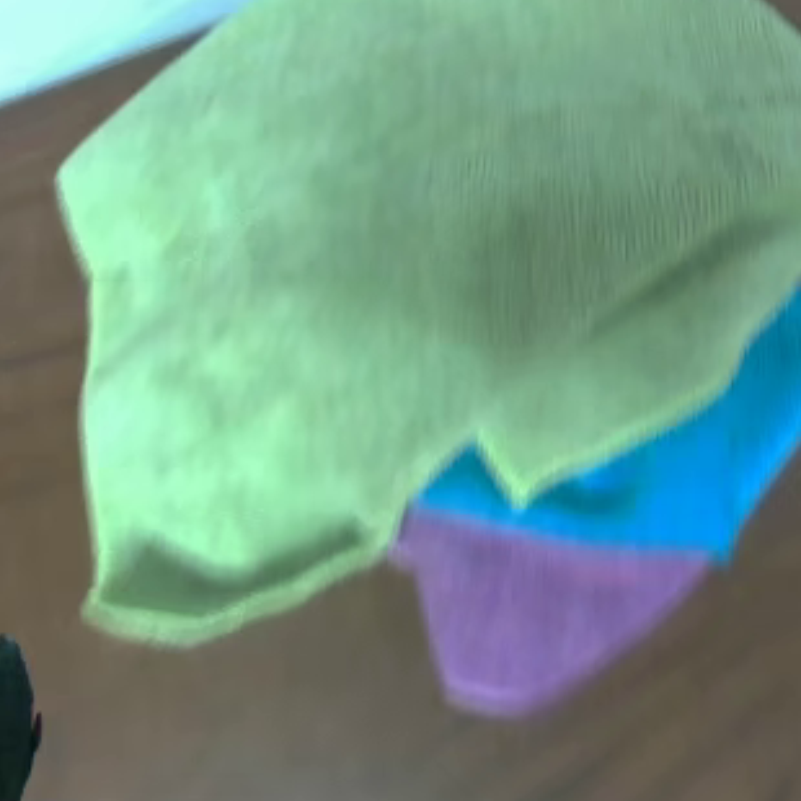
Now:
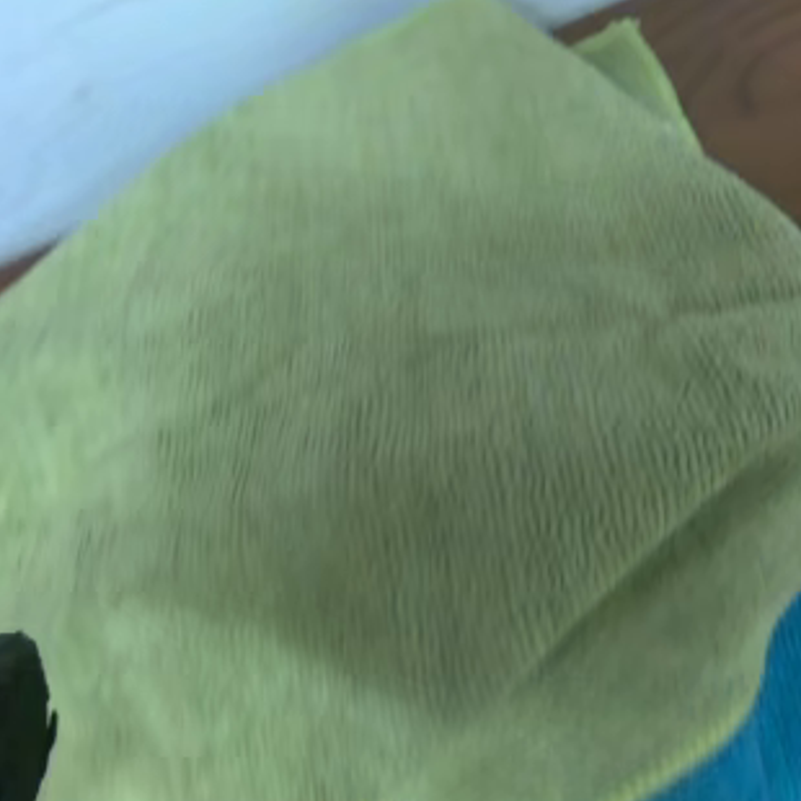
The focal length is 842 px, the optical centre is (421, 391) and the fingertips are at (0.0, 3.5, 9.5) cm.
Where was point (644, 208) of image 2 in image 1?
[696, 28]
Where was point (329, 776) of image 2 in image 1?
[434, 401]
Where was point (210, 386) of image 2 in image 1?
[353, 139]
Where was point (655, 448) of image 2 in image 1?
[683, 194]
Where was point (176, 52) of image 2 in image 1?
out of view
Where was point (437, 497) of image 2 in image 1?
[526, 217]
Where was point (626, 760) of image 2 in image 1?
[637, 404]
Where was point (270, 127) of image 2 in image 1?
out of view
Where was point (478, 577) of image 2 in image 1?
[550, 270]
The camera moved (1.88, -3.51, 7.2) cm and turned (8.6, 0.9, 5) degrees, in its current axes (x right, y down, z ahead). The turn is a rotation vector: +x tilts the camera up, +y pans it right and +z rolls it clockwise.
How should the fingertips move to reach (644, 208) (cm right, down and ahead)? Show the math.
In image 1: (696, 28)
Lens distortion: small
Without the rotation = (696, 28) rotated by (-8.6, -0.9, -5) degrees = (642, 151)
Parallax in y = 151 - 208 = -57 px
Pixels from centre = 151 - 391 = -240 px
Depth = (focal length * move down - pixels from centre * move ahead) / parallax = (842 * (-3.51) - (-240) * 7.2) / (-57) = (-2955.42 - (-1728)) / (-57) = -1227.42 / (-57) = 21.5 cm
Right of the camera = (x - centre x) * depth / focal length = (644 - 421) * 21.5 / 842 = 5.7 cm
Down from the camera = (y - centre y) * depth / focal length = (208 - 391) * 21.5 / 842 = -4.7 cm
Offset = (right, down, depth) - fingertips = (5.7, -4.7, 21.5) - (0.0, 3.5, 9.5) = (5.7, -8.2, 12.0) cm
Would closing now pinch that exact spot? no
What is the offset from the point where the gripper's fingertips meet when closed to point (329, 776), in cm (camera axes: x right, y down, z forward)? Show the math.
In image 1: (434, 401)
Lens distortion: small
Without the rotation = (434, 401) rotated by (-8.6, -0.9, -5) degrees = (427, 528)
Parallax in y = 528 - 776 = -248 px
Pixels from centre = 528 - 391 = 137 px
Depth = (focal length * move down - pixels from centre * move ahead) / parallax = (842 * (-3.51) - 137 * 7.2) / (-248) = (-2955.42 - 986.4) / (-248) = -3941.82 / (-248) = 15.9 cm
Right of the camera = (x - centre x) * depth / focal length = (329 - 421) * 15.9 / 842 = -1.7 cm
Down from the camera = (y - centre y) * depth / focal length = (776 - 391) * 15.9 / 842 = 7.3 cm
Offset = (right, down, depth) - fingertips = (-1.7, 7.3, 15.9) - (0.0, 3.5, 9.5) = (-1.7, 3.8, 6.4) cm
Would closing now pinch that exact spot? no
